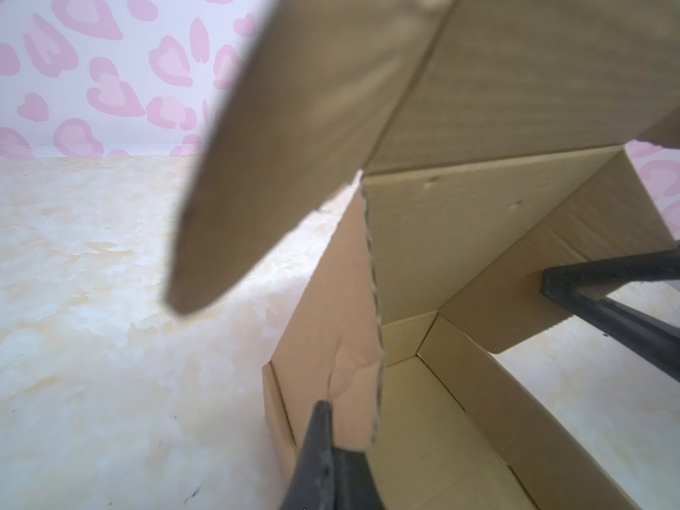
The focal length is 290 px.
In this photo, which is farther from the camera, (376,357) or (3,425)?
(3,425)

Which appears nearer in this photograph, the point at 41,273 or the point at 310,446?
the point at 310,446

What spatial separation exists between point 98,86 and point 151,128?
0.08m

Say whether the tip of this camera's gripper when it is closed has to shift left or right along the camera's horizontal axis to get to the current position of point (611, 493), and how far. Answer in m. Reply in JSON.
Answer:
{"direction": "right", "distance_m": 0.158}

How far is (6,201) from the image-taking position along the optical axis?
31.3cm

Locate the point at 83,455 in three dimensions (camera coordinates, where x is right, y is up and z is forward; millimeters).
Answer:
(-154, -113, 165)

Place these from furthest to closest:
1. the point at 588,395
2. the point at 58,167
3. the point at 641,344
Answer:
the point at 58,167
the point at 588,395
the point at 641,344

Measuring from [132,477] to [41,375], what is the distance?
0.332 ft

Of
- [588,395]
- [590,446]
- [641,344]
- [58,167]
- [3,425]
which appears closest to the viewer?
[641,344]

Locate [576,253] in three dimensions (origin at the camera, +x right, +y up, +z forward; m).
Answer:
(0.126, 0.001, 0.157)

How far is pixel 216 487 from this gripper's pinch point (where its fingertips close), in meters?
0.13

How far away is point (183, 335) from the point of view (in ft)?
0.77

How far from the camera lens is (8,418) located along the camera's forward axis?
0.17m

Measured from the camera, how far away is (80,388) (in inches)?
7.49

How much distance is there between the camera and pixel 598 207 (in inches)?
5.75

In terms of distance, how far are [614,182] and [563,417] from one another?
0.21 metres

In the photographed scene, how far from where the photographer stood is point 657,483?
0.23m

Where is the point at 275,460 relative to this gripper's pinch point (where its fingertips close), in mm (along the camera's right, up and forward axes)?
(-38, -74, 90)

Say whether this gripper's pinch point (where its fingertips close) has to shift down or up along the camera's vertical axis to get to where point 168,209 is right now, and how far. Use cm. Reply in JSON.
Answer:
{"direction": "up", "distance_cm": 10.6}

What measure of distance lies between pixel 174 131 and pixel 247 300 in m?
0.38

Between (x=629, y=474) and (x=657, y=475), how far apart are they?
0.081 feet

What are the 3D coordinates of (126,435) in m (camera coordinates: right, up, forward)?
(-0.136, -0.108, 0.176)

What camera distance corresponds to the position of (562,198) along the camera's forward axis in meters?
0.15

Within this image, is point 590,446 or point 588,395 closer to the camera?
point 590,446

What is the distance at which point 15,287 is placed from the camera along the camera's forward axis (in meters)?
0.24

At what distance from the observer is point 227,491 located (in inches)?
6.58

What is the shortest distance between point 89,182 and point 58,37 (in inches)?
7.21
